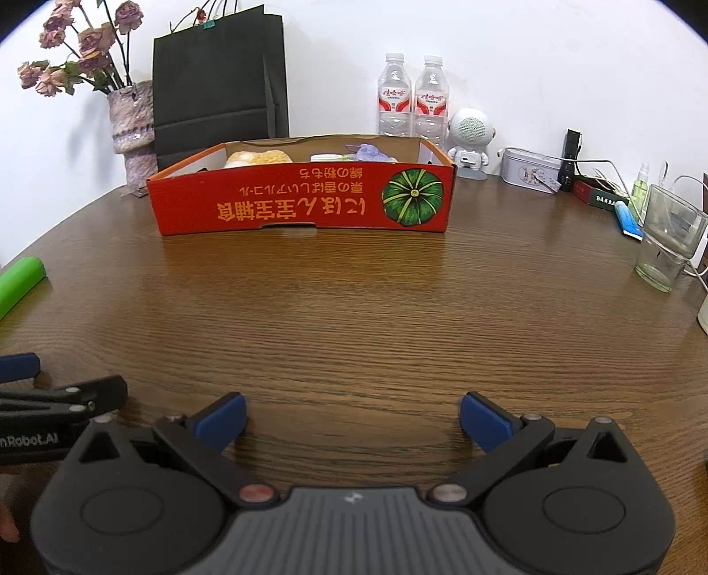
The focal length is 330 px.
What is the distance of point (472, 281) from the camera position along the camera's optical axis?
24.8 centimetres

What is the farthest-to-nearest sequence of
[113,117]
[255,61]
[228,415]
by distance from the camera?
[113,117]
[255,61]
[228,415]

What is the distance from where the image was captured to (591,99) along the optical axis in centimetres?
42.9

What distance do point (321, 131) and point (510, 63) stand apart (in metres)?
0.406

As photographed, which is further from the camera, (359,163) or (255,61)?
(255,61)

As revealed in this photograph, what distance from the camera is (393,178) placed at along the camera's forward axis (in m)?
0.283

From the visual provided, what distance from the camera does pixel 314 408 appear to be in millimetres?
157

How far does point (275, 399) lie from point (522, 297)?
19.4 cm

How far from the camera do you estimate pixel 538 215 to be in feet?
1.285

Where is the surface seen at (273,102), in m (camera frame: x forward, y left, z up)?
(0.484, 0.147, 0.387)

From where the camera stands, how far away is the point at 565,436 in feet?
0.249

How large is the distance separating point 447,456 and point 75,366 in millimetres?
245

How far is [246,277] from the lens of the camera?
0.252 metres

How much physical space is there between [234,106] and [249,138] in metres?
0.068

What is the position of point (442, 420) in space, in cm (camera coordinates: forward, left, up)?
(15.0, -4.2, -5.0)

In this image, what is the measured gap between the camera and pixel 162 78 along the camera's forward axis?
0.414 m

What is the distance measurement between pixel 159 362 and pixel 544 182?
636 mm

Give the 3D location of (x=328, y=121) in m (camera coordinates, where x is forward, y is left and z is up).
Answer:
(0.563, 0.054, 0.386)

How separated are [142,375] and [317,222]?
0.718 ft

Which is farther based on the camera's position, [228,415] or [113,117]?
[113,117]

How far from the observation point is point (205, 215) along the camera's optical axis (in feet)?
1.028

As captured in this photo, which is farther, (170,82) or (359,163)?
(170,82)

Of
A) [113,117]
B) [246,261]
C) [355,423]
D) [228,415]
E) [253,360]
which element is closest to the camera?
[228,415]
